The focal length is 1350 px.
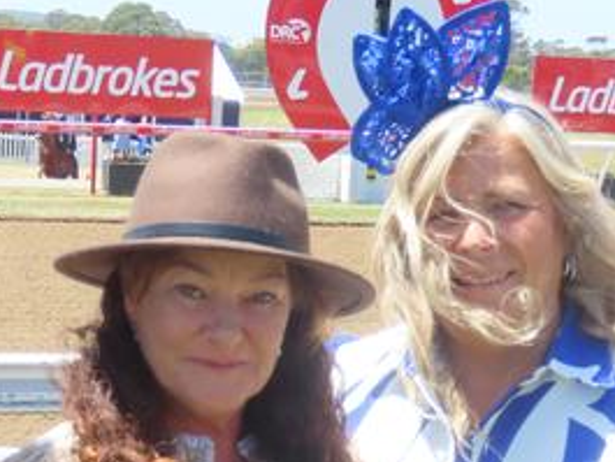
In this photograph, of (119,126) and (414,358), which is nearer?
(414,358)

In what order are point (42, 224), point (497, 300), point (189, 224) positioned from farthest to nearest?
point (42, 224), point (497, 300), point (189, 224)

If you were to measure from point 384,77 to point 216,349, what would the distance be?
764mm

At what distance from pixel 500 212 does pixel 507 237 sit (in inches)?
1.8

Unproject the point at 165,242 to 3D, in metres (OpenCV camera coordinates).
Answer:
(-0.19, 0.02, 1.86)

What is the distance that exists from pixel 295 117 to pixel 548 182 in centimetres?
1060

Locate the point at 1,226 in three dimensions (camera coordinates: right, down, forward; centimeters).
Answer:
(-268, -4, 1178)

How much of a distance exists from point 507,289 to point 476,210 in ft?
0.45

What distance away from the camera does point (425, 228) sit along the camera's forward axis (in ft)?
7.43

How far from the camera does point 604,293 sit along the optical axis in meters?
2.28

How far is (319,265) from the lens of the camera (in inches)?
79.4

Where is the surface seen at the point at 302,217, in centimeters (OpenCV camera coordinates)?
(-1, -2, 202)

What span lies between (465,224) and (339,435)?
15.8 inches

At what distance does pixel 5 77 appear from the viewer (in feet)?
52.5

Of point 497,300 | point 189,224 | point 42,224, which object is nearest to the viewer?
point 189,224

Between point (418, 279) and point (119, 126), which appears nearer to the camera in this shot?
point (418, 279)

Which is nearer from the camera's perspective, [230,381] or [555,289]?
[230,381]

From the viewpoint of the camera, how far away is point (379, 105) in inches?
97.4

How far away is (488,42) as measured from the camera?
241 centimetres

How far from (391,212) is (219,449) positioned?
21.4 inches

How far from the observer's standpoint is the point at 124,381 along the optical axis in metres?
1.91

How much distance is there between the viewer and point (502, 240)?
2.21 meters

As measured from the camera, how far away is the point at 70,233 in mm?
11624
